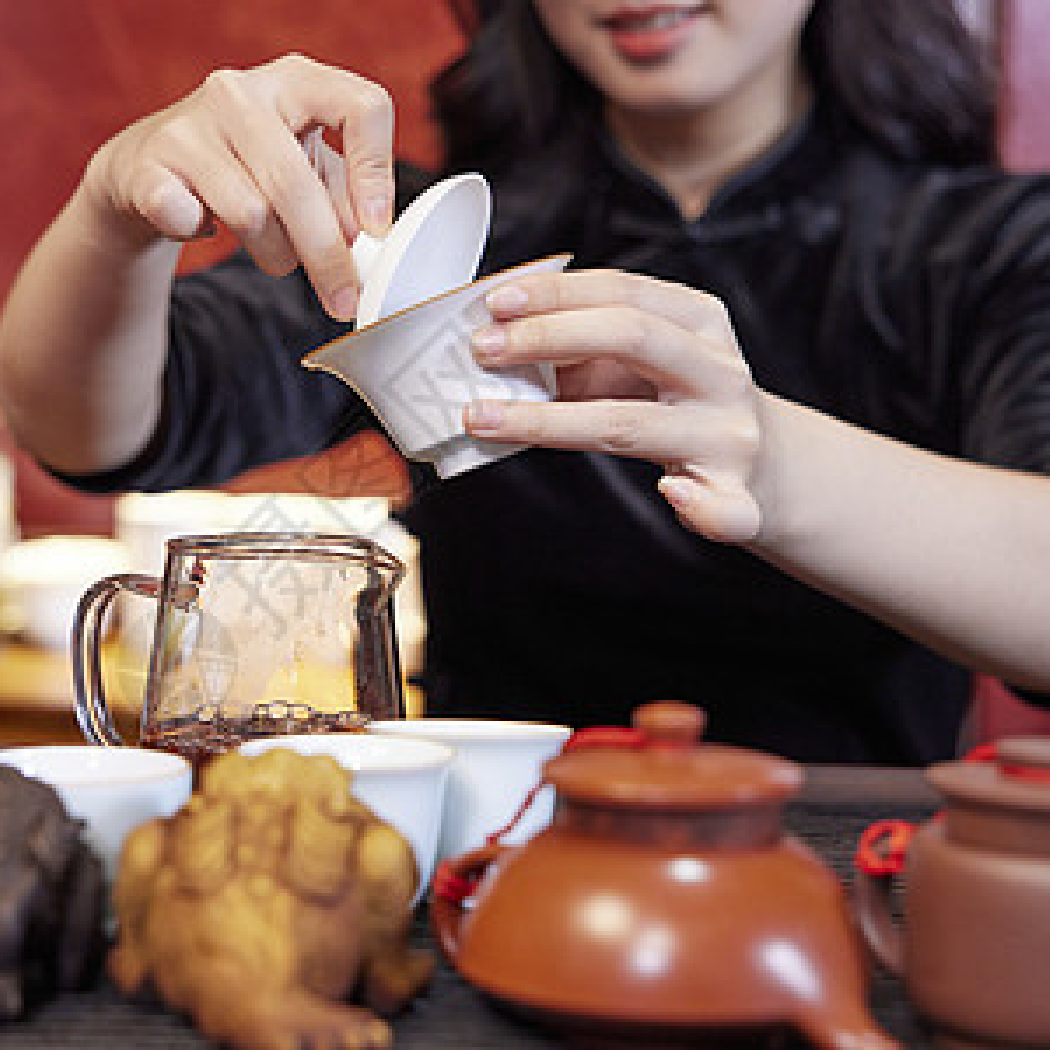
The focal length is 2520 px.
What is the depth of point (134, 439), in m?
1.239
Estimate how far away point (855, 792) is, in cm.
96.4
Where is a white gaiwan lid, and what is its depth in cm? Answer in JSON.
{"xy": [425, 250], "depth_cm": 86.7}
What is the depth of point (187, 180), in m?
0.965
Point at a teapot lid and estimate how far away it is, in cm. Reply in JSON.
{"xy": [670, 764], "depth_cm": 71.3}
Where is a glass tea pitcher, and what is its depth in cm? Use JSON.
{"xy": [253, 642], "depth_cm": 91.1}
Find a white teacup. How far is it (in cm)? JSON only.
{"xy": [435, 372], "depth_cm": 84.9}
